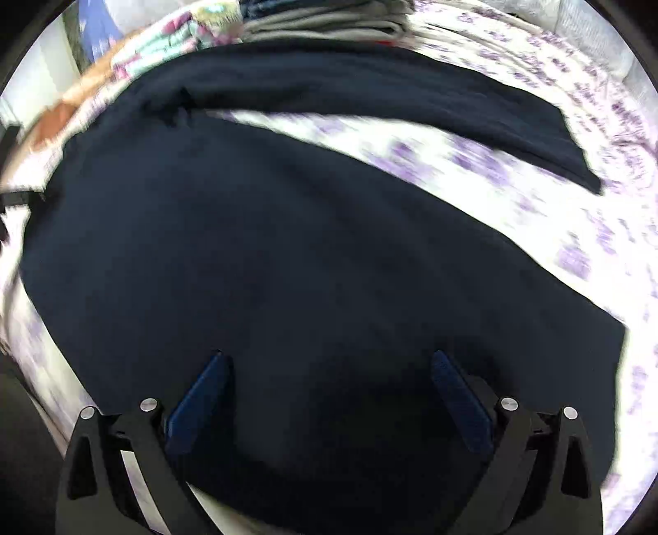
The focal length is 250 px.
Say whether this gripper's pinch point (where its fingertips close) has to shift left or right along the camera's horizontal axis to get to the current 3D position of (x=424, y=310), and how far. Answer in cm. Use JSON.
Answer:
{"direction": "right", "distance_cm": 4.9}

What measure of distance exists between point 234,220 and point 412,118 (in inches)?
6.80

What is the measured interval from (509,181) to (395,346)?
0.556 feet

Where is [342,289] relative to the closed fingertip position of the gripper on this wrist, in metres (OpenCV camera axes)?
(0.006, -0.031, 0.003)

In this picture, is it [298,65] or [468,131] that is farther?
[298,65]

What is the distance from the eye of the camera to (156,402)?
6.5cm

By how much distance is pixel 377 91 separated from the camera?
0.639 ft

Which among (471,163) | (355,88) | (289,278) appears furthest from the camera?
(355,88)

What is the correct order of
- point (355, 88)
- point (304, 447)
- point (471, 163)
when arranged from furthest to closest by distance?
point (355, 88)
point (471, 163)
point (304, 447)

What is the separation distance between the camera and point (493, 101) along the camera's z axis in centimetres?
18.4

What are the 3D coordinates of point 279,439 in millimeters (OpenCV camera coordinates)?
(-25, 80, 107)

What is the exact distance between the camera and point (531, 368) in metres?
0.110

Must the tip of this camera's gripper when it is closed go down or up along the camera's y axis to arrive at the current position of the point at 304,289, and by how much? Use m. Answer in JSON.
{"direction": "up", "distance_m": 0.031}

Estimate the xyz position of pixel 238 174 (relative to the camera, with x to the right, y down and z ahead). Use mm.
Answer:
(-65, -75, 162)

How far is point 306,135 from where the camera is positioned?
17.9 centimetres

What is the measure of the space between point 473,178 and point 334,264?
5.11 inches

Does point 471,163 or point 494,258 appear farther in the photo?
point 471,163

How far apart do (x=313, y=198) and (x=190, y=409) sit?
0.131m

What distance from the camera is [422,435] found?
0.104 meters

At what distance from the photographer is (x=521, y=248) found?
13.8 centimetres

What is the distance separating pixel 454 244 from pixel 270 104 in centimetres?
20.7

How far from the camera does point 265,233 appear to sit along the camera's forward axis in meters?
0.145

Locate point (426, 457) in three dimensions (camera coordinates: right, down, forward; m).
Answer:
(0.050, 0.092, 0.100)

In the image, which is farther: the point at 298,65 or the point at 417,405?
the point at 298,65

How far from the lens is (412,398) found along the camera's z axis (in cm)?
11.2

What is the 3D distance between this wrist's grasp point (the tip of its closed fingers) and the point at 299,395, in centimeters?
3.0

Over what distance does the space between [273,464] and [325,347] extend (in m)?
0.069
